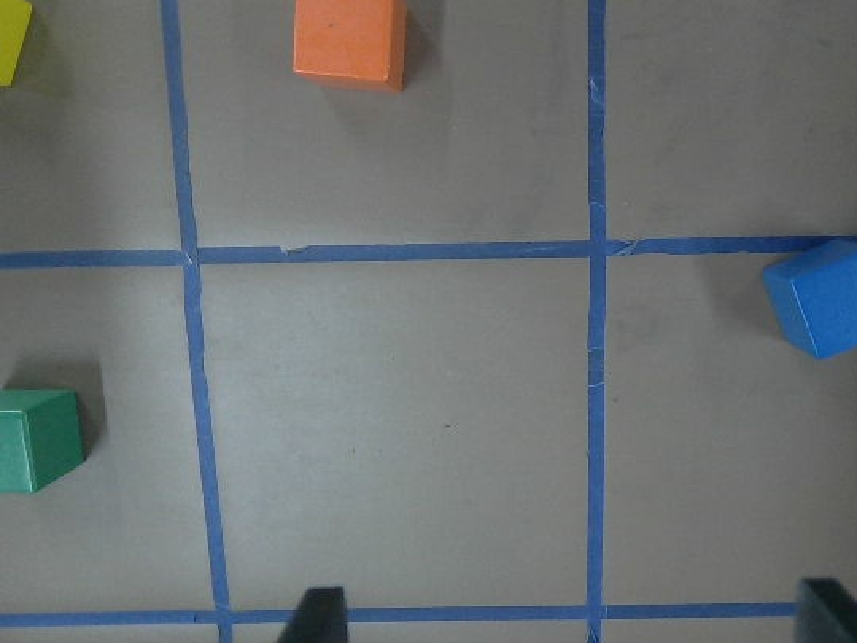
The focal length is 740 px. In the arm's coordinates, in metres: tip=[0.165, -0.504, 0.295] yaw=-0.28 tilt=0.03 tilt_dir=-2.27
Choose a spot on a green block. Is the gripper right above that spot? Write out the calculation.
Green block: pixel (40, 428)
Where the gripper would land: (540, 367)
Offset right in the image ≈ -0.290 m
Offset up in the image ≈ -0.025 m
Image right, in the arm's axes = (cos(yaw), sin(yaw)) = (cos(-0.28), sin(-0.28)) = (0.961, -0.276)
Image up, in the arm's axes = (-sin(yaw), cos(yaw)) = (0.276, 0.961)
Move = offset right × image right + offset up × image up = -0.290 × (0.961, -0.276) + (-0.025) × (0.276, 0.961) = (-0.286, 0.056) m
Goal = tip + move = (0.165, -0.504) + (-0.286, 0.056) = (-0.121, -0.448) m
Length of the move = √((-0.286)² + 0.056²) = 0.291 m
Lined up (within 0.02 m)? 0.291 ≥ 0.02, so no
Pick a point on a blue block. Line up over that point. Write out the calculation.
Blue block: pixel (832, 296)
Where the gripper would land: (540, 367)
Offset right in the image ≈ 0.156 m
Offset up in the image ≈ 0.046 m
Image right, in the arm's axes = (cos(yaw), sin(yaw)) = (cos(-0.28), sin(-0.28)) = (0.961, -0.276)
Image up, in the arm's axes = (-sin(yaw), cos(yaw)) = (0.276, 0.961)
Move = offset right × image right + offset up × image up = 0.156 × (0.961, -0.276) + 0.046 × (0.276, 0.961) = (0.163, 0.001) m
Goal = tip + move = (0.165, -0.504) + (0.163, 0.001) = (0.328, -0.503) m
Length of the move = √(0.163² + 0.001²) = 0.163 m
Lined up to begin with (within 0.02 m)? 0.163 ≥ 0.02, so no
